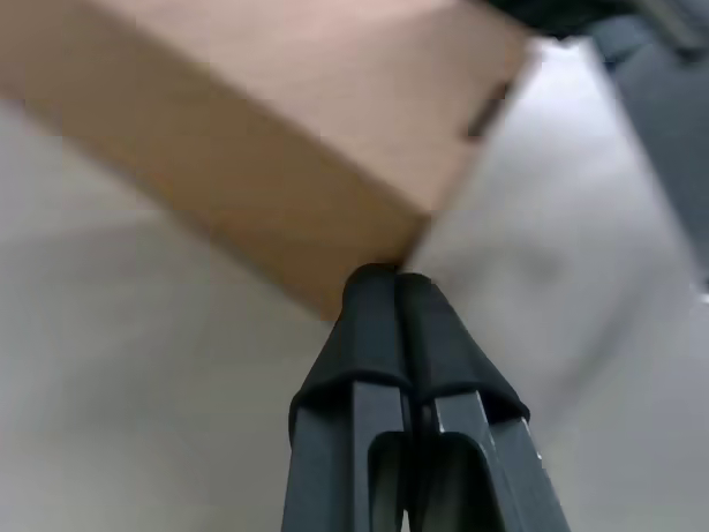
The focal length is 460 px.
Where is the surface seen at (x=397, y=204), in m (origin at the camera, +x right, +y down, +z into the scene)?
(0.008, -0.011, 0.082)

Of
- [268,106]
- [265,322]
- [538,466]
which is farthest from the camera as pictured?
[265,322]

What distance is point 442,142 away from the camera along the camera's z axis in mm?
94

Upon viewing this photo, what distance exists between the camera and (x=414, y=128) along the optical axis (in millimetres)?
93

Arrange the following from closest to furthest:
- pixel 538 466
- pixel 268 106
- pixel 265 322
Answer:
pixel 538 466 → pixel 268 106 → pixel 265 322

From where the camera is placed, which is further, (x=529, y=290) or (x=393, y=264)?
(x=529, y=290)

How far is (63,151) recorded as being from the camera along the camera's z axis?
13.3 cm

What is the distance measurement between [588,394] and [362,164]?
106mm

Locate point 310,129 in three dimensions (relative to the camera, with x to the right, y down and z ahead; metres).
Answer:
(-0.008, -0.025, 0.083)

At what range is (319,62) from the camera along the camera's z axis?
0.096m

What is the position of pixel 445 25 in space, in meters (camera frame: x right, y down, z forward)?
(0.026, -0.068, 0.128)

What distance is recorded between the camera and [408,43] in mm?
116

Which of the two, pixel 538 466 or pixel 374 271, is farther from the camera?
pixel 374 271

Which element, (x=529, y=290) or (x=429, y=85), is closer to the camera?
(x=429, y=85)

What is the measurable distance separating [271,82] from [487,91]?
0.057m

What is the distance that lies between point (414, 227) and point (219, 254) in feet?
0.202

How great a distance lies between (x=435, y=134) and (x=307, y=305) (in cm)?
5.4

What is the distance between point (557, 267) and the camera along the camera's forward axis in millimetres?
164

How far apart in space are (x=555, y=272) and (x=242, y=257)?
0.109m

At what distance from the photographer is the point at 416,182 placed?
0.274 ft

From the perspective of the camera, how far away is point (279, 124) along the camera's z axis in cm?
8.4

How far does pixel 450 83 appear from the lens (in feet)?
0.363

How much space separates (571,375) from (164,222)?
129 mm
